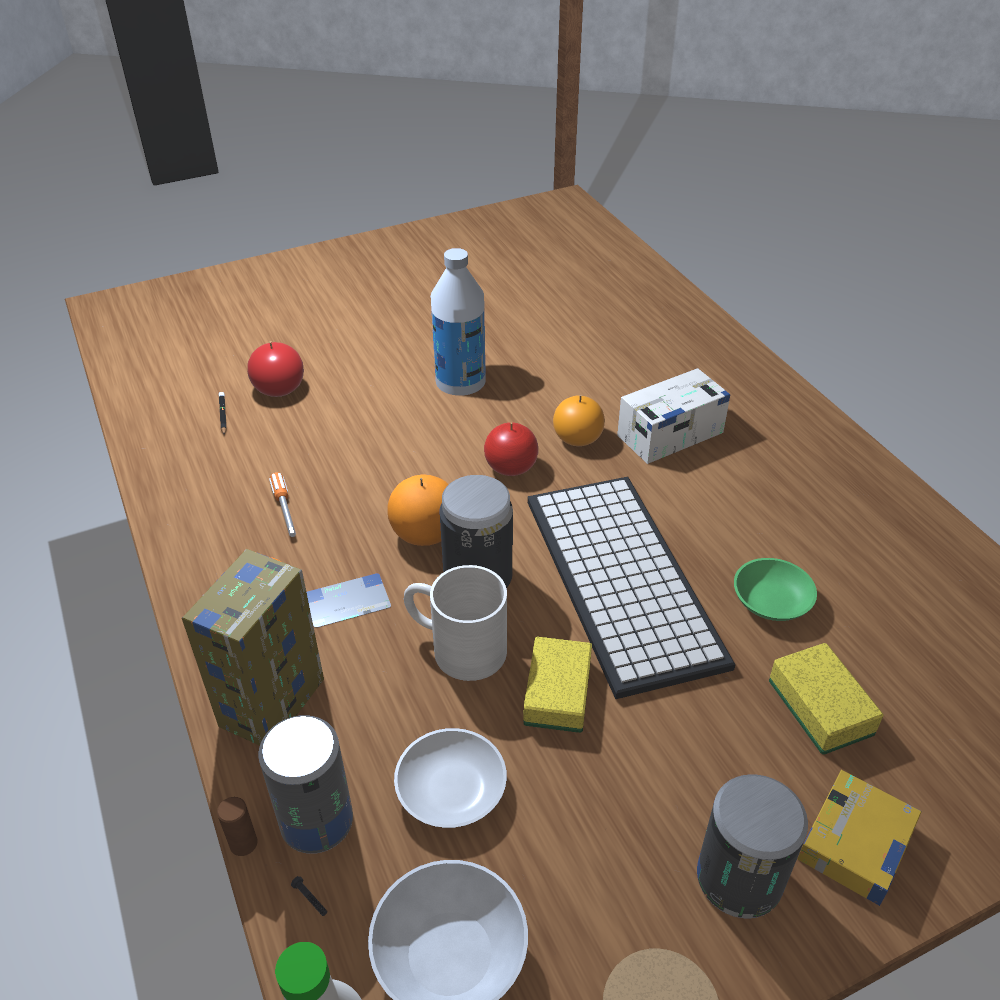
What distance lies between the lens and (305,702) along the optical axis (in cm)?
100.4

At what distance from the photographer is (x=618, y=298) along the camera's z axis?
1559 millimetres

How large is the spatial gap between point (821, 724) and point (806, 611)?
15.1 centimetres

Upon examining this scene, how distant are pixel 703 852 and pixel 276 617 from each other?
421mm

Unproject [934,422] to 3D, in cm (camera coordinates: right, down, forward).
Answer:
(107.4, -19.1, 247.9)

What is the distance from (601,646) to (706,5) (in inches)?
135.42

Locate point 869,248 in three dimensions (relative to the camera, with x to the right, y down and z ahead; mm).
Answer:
(1145, -779, 3109)

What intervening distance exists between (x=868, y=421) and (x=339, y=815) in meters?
1.982

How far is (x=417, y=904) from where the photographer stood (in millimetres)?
842

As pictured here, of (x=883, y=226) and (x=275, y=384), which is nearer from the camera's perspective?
(x=275, y=384)

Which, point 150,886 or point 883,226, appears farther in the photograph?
point 883,226

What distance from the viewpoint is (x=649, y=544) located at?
1.145m

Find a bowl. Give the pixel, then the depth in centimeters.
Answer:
[775,589], 111.0 centimeters

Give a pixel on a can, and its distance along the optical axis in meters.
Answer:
[751,845], 0.775 meters

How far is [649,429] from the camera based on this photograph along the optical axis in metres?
1.237

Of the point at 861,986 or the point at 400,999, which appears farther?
the point at 861,986

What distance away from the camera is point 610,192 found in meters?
3.393

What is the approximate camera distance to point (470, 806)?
0.917 metres

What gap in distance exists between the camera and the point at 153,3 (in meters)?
3.094
